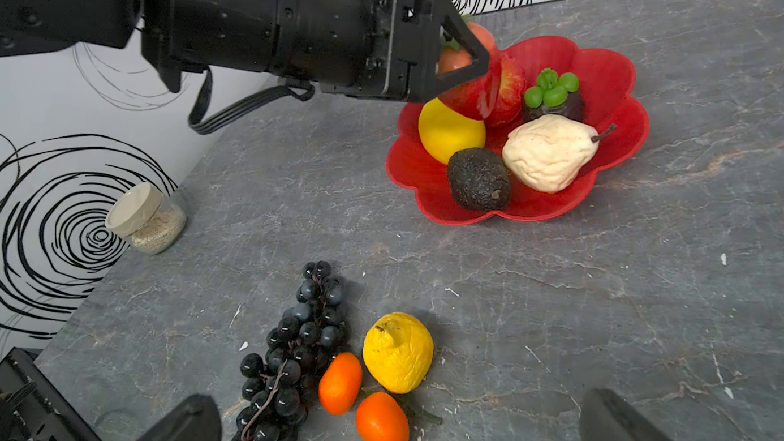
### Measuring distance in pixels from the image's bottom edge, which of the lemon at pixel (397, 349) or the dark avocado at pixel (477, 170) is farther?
The dark avocado

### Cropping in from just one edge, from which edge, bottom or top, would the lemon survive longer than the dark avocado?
Top

